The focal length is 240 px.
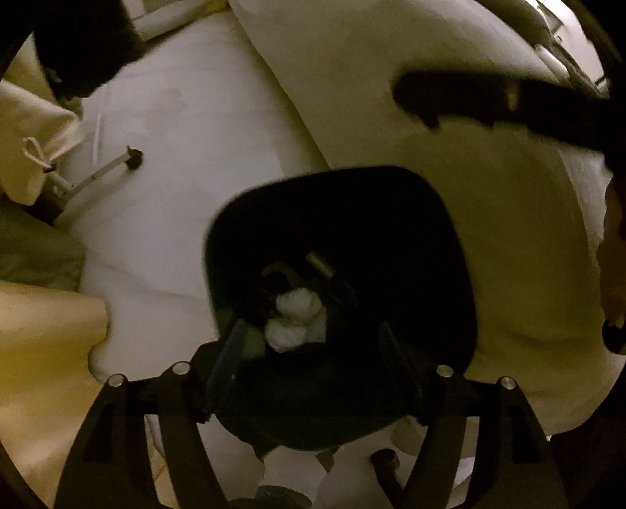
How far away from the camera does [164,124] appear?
46.6cm

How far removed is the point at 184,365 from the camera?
2.85 inches

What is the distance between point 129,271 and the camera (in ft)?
1.32

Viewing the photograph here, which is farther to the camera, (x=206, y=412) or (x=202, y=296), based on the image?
(x=202, y=296)

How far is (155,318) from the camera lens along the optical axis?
399 millimetres

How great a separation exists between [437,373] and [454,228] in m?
0.17

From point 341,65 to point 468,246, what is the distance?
0.895 ft

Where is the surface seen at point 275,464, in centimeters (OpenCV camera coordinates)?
(-8.1, 46.7, 39.2)

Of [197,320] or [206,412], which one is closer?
[206,412]

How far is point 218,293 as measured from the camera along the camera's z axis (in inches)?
6.62

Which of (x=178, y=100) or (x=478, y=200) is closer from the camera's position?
(x=478, y=200)

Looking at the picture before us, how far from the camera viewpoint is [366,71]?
0.21 metres

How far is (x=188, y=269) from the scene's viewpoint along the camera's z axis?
42.6 centimetres

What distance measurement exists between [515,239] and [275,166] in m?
0.46

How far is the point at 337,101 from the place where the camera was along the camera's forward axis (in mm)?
288

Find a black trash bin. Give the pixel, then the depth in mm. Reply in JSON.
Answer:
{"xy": [391, 203], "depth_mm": 250}

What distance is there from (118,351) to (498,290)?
64.5 centimetres

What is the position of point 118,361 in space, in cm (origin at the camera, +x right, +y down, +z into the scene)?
(-42.1, 22.3, 36.2)
